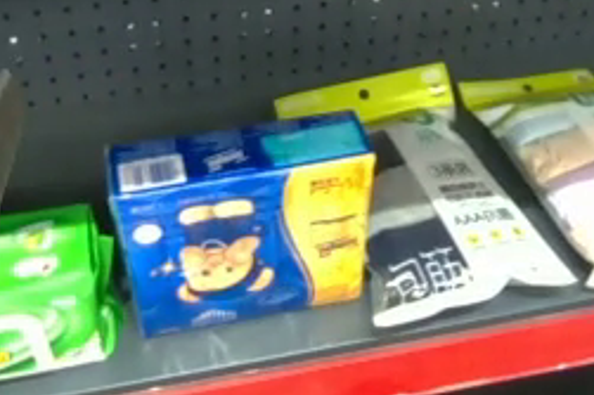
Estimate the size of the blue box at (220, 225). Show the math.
True span ≈ 15.5 cm
Opposite edges: (122, 243), (367, 200)
Span in pixels = sqrt((367 - 122)^2 + (243 - 200)^2) = 249 px
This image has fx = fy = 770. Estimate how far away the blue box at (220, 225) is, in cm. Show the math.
Depth = focal length * true span / span in pixels = 770 * 15.5 / 249 = 47.9 cm
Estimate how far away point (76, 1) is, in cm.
60.0
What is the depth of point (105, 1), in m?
0.60
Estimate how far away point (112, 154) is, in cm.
47.5
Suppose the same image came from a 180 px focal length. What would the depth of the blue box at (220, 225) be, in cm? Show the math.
Depth = focal length * true span / span in pixels = 180 * 15.5 / 249 = 11.2 cm
